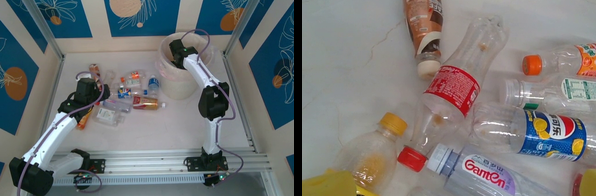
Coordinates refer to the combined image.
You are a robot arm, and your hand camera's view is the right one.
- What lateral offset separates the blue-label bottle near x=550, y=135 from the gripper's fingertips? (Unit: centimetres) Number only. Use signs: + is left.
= -10
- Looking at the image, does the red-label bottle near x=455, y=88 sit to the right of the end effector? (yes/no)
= No
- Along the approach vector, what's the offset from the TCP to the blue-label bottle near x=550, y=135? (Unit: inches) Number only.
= 6
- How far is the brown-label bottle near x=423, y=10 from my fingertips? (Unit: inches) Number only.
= 11
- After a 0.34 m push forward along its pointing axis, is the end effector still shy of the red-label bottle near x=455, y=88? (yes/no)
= No
